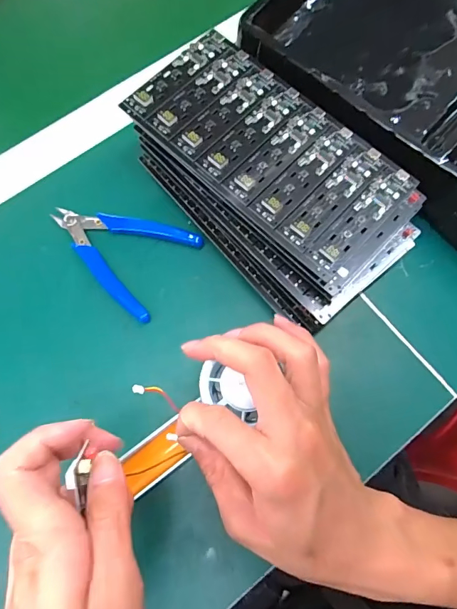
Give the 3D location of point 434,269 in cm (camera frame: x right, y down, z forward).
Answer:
(16.5, -2.8, 33.3)

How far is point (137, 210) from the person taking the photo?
35.1 cm

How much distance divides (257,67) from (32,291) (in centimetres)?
24.6

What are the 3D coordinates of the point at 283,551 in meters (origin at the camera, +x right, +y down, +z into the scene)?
(0.028, 0.125, 0.210)

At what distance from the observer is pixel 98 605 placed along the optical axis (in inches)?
6.67

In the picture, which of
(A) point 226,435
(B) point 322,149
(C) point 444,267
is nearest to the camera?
(A) point 226,435

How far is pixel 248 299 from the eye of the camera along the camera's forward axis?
1.063 feet

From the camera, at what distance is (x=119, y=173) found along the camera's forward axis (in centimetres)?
35.6

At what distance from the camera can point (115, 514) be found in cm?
19.1

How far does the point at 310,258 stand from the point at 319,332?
0.230 feet

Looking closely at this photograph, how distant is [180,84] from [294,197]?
4.86 inches

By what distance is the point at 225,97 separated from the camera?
30.6cm

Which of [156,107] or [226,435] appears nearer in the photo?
[226,435]

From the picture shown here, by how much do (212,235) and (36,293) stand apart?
14.8cm

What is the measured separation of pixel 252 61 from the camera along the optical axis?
31.4cm

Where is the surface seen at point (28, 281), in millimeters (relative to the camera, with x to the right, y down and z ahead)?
(-161, -19, 333)

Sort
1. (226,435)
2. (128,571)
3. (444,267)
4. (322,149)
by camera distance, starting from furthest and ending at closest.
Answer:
1. (444,267)
2. (322,149)
3. (226,435)
4. (128,571)

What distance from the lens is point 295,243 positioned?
27.3 cm

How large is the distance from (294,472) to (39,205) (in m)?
0.288

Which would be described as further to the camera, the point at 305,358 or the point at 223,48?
the point at 223,48

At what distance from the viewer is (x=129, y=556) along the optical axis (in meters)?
0.184

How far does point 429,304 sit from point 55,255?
30.4 cm

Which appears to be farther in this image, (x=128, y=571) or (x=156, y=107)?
(x=156, y=107)
